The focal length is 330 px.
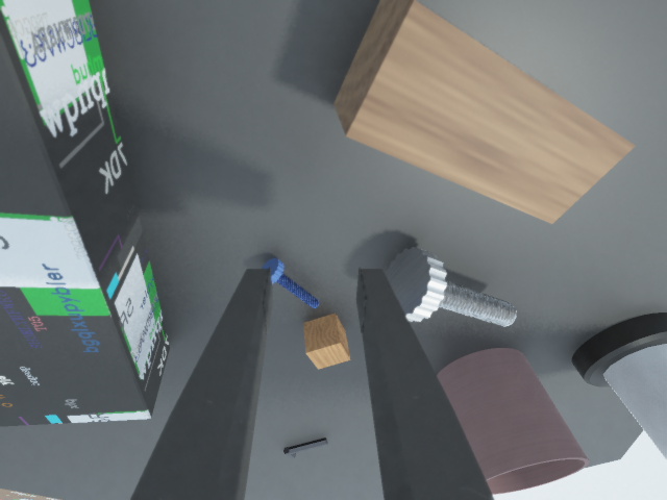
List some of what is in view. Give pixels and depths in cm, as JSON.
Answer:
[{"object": "hex key", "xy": [304, 446], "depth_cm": 36.0}, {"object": "box", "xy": [69, 232], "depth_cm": 9.9}, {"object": "bolt", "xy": [427, 286], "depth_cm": 15.9}, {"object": "block", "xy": [470, 115], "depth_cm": 10.7}, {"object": "cube", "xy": [325, 341], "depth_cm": 20.4}, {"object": "mug", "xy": [510, 421], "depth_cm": 23.6}]

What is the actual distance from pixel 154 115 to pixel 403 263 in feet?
0.43

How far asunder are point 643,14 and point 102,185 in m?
0.20

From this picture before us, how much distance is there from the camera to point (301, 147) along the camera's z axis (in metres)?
0.14

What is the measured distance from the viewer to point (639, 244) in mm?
210

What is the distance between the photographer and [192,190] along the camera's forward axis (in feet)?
0.48

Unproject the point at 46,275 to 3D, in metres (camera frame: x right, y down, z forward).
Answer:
(-0.094, 0.008, 0.109)

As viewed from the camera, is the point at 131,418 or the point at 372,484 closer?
the point at 131,418

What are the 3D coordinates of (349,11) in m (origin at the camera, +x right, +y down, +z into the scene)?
(0.005, -0.079, 0.110)

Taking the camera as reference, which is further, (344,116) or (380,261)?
(380,261)

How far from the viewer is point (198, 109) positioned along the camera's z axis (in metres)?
0.12

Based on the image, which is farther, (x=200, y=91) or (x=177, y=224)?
(x=177, y=224)

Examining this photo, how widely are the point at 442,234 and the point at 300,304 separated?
0.09 meters

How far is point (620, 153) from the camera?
4.90 inches

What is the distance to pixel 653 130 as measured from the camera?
6.13 inches

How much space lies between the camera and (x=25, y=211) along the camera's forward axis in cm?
9.3

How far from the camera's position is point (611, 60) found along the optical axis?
132 millimetres

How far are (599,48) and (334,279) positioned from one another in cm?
15.5
